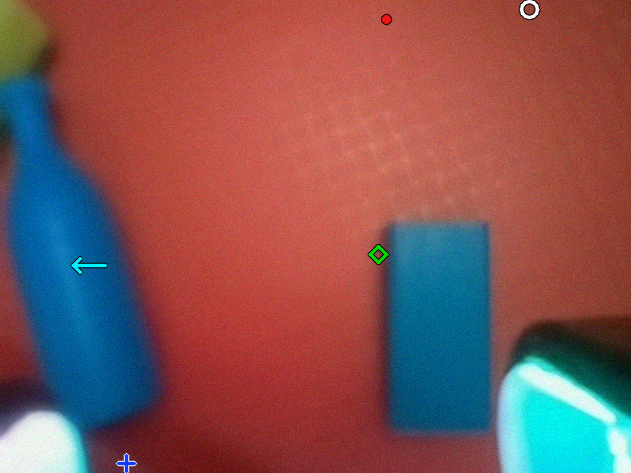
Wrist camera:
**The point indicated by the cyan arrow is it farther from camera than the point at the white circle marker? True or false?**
false

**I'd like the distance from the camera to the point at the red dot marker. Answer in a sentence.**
The depth at the point at the red dot marker is 19.2 centimeters.

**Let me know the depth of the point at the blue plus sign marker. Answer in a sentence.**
From where the picture was taken, the point at the blue plus sign marker is about 16.8 centimeters away.

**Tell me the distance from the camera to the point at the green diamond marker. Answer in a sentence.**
The picture puts the point at the green diamond marker at a depth of 18.6 centimeters.

